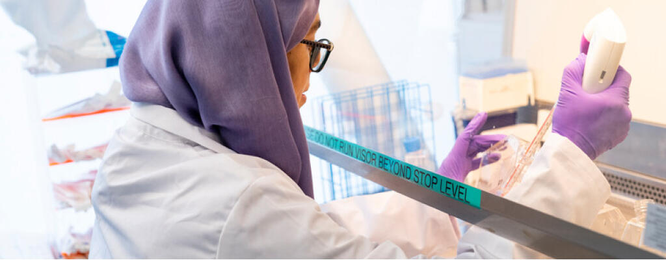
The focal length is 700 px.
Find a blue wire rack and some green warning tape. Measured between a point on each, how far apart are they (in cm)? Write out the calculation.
Blue wire rack: pixel (372, 128), depth ≈ 193.3 cm
Green warning tape: pixel (398, 168), depth ≈ 148.8 cm
Offset in the image plane ≈ 8.9 cm
Depth offset = 193.3 − 148.8 = 44.5 cm
Straight-line distance = √(offset in the image plane² + depth offset²) = √(8.9² + 44.5²) = 45.4 cm
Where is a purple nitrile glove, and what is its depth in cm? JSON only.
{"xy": [592, 110], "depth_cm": 128.5}
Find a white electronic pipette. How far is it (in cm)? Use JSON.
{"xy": [592, 73], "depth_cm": 129.2}
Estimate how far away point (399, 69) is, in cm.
205.3
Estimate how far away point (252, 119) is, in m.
1.286
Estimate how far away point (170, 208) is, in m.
1.220
